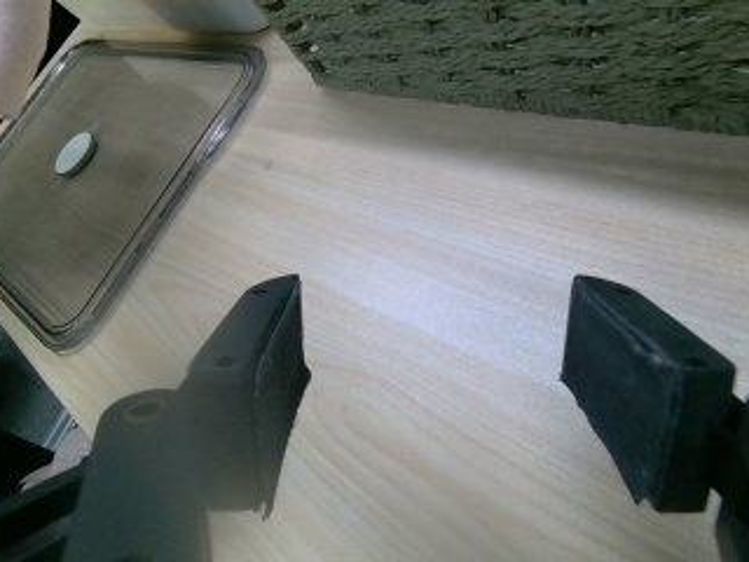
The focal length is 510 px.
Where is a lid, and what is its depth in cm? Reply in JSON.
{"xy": [64, 202], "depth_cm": 34.1}
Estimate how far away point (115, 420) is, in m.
0.07
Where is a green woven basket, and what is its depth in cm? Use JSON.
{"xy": [736, 66], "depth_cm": 12.8}
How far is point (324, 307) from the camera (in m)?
0.19
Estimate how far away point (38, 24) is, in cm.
20.6
